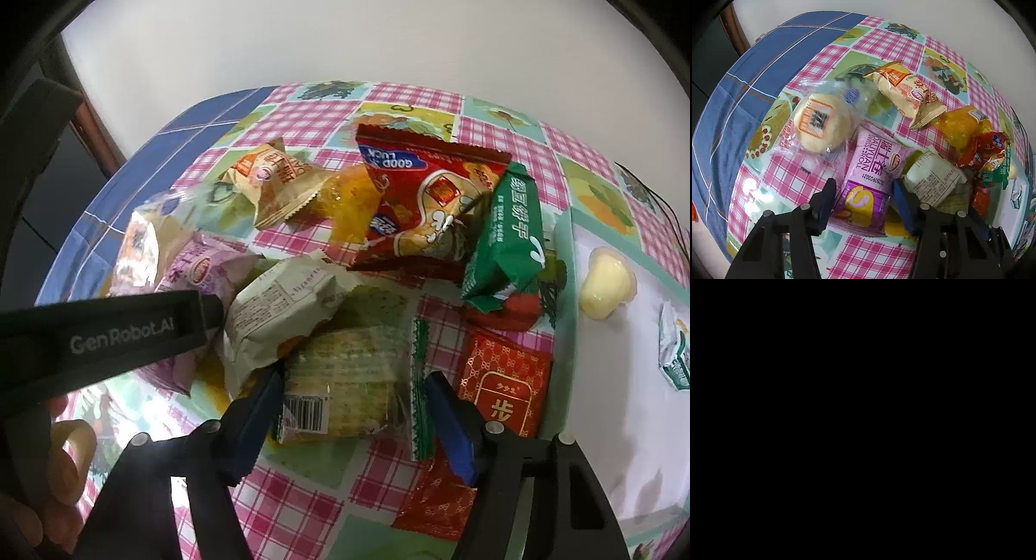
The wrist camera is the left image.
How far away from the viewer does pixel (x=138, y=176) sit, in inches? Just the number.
11.0
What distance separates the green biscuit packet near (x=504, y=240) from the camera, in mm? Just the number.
88
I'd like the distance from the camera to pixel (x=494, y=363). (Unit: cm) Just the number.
11.9
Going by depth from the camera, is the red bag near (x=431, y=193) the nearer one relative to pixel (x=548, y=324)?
yes
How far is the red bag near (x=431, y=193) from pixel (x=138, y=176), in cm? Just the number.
43.5
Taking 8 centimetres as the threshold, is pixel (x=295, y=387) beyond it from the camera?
yes
